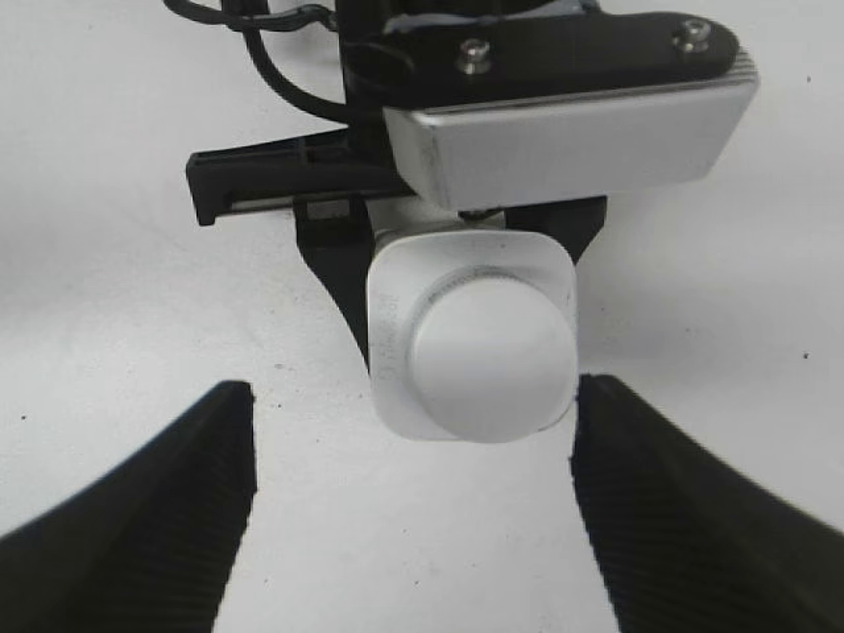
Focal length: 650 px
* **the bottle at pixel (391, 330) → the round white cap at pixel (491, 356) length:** 3.3 cm.
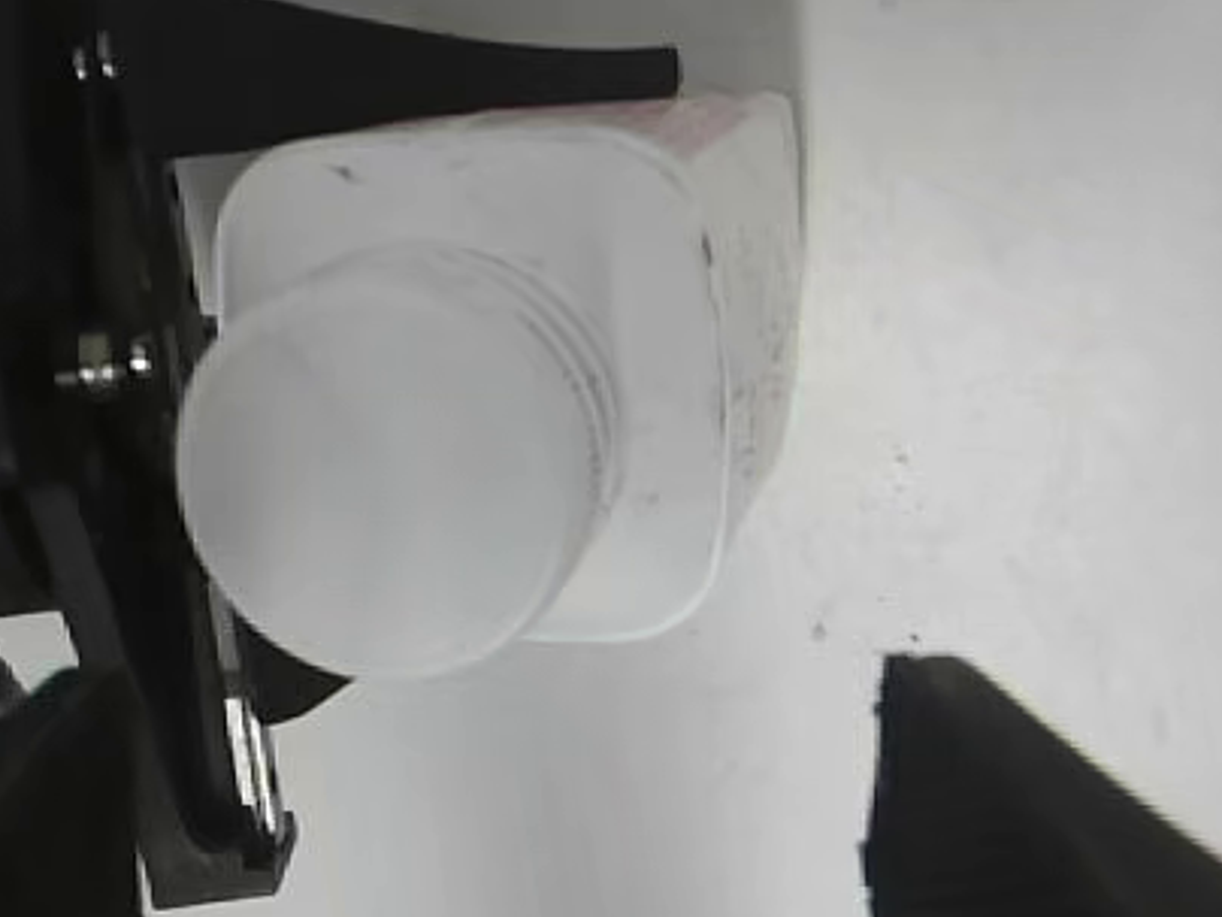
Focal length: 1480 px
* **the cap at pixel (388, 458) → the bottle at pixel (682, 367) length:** 3.7 cm.
